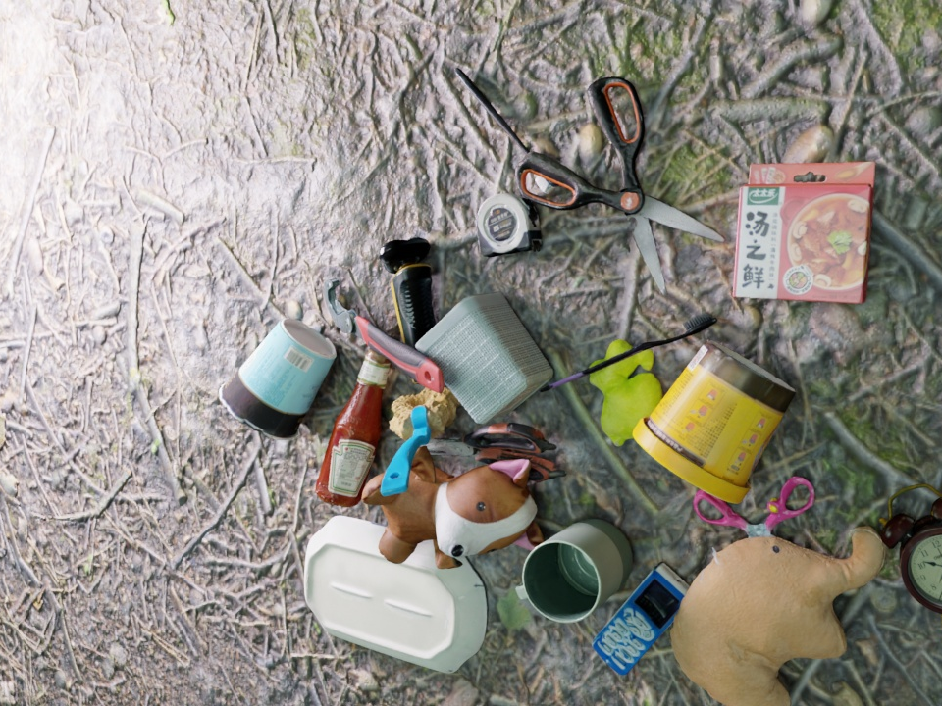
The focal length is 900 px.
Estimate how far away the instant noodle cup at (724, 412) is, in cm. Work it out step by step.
Edge pixels: (752, 361), (680, 477)
Actual span ~ 12.6 cm
Span in the image = sqrt((752 - 680)**2 + (477 - 361)**2) = 137 px
Depth = focal length * actual span / span in the image = 900 * 12.6 / 137 = 82.8 cm
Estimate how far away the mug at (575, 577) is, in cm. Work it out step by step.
Edge pixels: (531, 606), (622, 530)
Actual span ~ 12.1 cm
Span in the image = sqrt((622 - 531)**2 + (606 - 530)**2) = 119 px
Depth = focal length * actual span / span in the image = 900 * 12.1 / 119 = 91.5 cm
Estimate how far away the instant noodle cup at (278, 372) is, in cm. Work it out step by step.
Edge pixels: (308, 326), (250, 427)
Actual span ~ 14.1 cm
Span in the image = sqrt((308 - 250)**2 + (427 - 326)**2) = 116 px
Depth = focal length * actual span / span in the image = 900 * 14.1 / 116 = 109.4 cm
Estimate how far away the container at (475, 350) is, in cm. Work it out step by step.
Edge pixels: (450, 310), (523, 402)
Actual span ~ 12.6 cm
Span in the image = sqrt((523 - 450)**2 + (402 - 310)**2) = 117 px
Depth = focal length * actual span / span in the image = 900 * 12.6 / 117 = 96.9 cm
